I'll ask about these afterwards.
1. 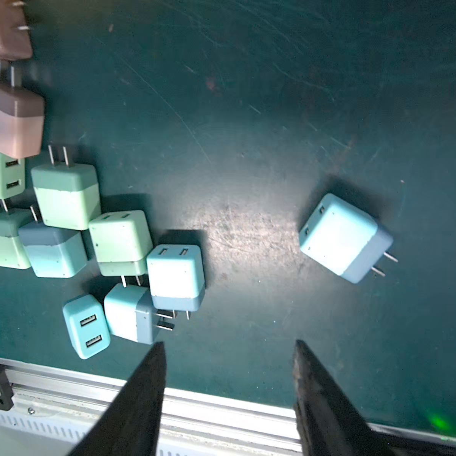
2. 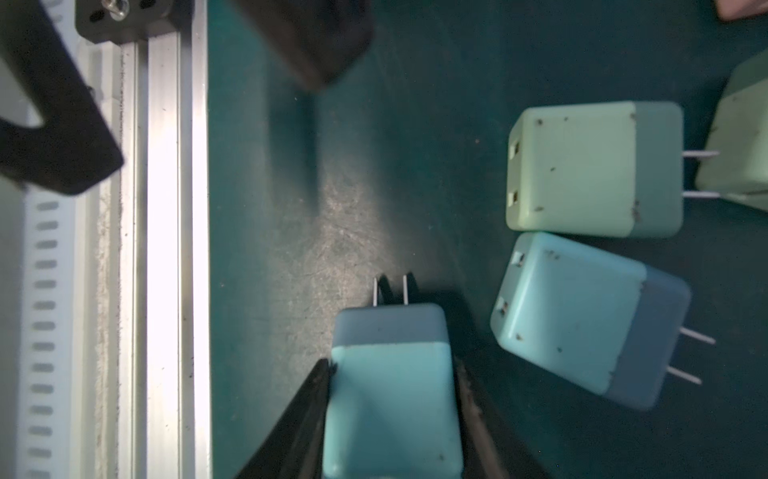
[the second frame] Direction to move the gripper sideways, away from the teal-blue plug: left.
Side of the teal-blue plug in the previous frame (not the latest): left.
